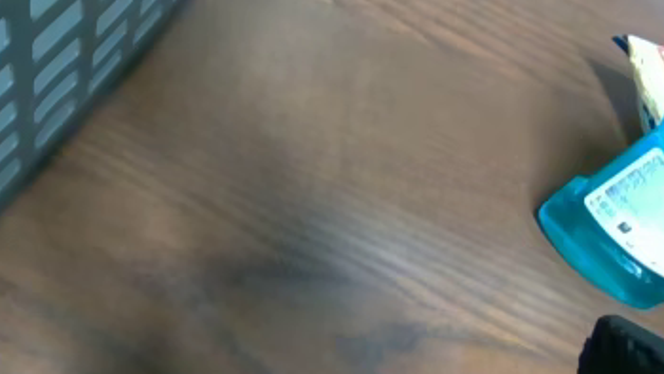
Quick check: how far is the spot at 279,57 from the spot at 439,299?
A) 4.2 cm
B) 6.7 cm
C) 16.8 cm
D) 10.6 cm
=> C
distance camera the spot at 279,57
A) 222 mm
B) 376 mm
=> B
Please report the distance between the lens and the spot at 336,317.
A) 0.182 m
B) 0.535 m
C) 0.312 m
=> C
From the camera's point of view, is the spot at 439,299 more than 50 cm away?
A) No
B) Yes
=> A
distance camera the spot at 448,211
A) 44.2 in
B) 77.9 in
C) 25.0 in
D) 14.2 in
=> D
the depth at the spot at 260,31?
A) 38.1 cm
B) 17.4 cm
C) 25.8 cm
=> A
